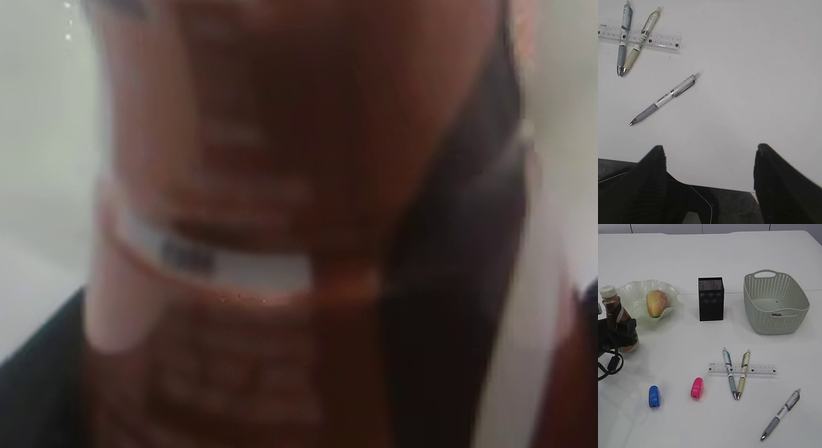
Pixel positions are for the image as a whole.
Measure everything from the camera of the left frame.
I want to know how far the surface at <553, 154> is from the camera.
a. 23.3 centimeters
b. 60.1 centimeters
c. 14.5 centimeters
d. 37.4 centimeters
a. 23.3 centimeters
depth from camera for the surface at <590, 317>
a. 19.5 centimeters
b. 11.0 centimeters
b. 11.0 centimeters
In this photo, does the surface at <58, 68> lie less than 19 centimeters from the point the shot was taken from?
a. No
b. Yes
a. No
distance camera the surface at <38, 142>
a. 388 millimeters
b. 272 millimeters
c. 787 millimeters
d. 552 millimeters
b. 272 millimeters
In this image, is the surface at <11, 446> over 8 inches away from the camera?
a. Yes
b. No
b. No
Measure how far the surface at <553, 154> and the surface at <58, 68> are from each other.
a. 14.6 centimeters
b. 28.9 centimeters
a. 14.6 centimeters
